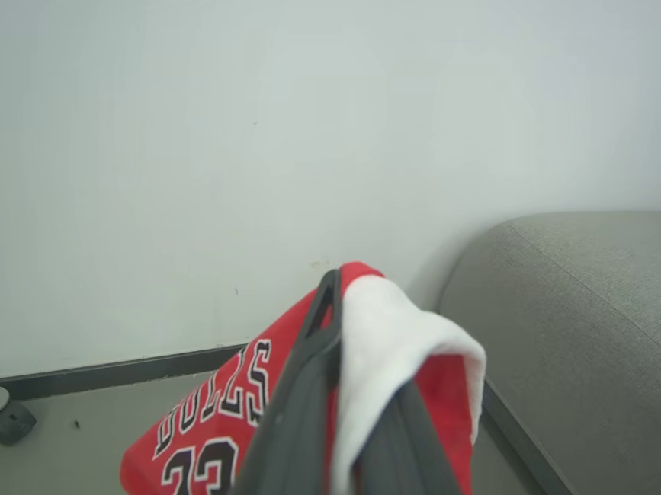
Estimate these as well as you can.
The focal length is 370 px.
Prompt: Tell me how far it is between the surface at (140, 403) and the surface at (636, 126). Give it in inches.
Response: 38.7 inches

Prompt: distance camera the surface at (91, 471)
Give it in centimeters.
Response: 48.0 centimeters

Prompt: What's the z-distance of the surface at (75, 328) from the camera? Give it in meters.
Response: 0.513 meters

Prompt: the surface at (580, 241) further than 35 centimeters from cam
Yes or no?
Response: yes

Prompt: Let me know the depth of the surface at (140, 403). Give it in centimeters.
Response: 57.4 centimeters

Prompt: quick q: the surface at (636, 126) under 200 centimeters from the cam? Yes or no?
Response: yes

